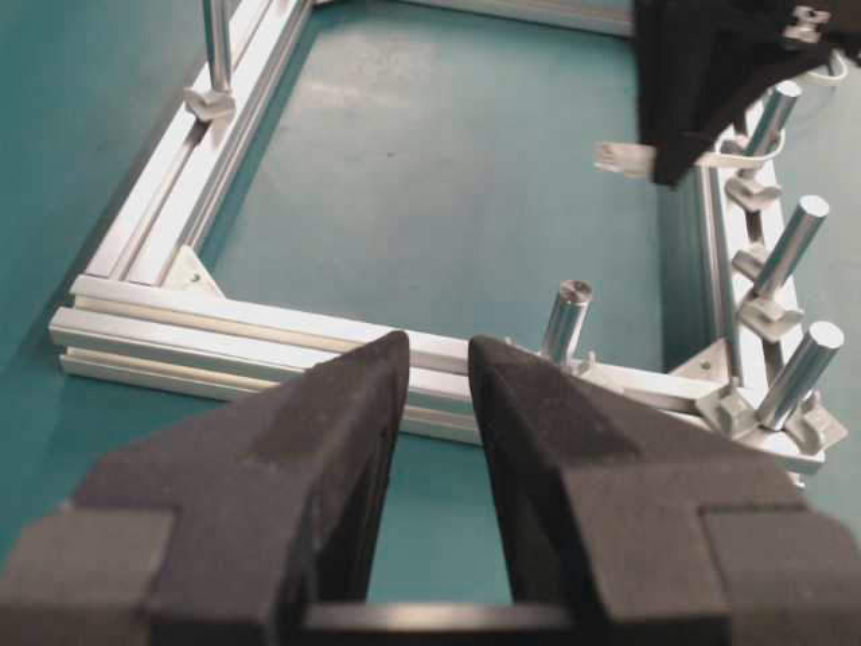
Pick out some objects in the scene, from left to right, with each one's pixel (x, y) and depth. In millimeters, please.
1. aluminum frame: [139, 314], 351 mm
2. metal rod: [213, 20], 407 mm
3. metal rod: [573, 299], 319 mm
4. metal rod: [780, 102], 396 mm
5. metal rod: [810, 213], 340 mm
6. metal rod: [822, 341], 300 mm

